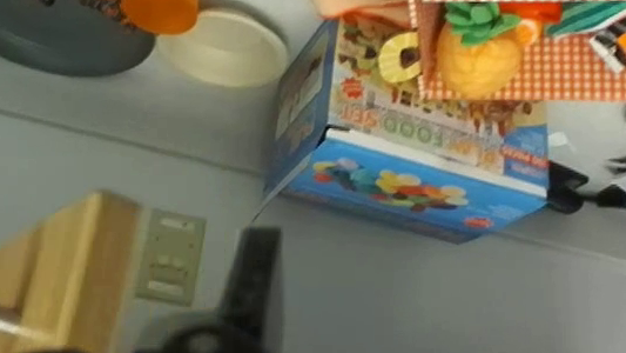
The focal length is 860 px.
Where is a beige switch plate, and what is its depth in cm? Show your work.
Pixel: (177, 231)
Endpoints: (162, 302), (178, 213)
Apparent size = √((178 - 162)² + (302 - 213)²) = 90 px
Actual size ≈ 11.7 cm
Distance = focal length · actual size / apparent size = 860 · 11.7 / 90 = 111.8 cm
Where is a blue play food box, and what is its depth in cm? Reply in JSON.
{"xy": [428, 166], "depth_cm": 95.6}
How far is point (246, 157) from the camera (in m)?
1.188
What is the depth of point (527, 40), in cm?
91.9
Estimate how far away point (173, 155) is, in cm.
116.5
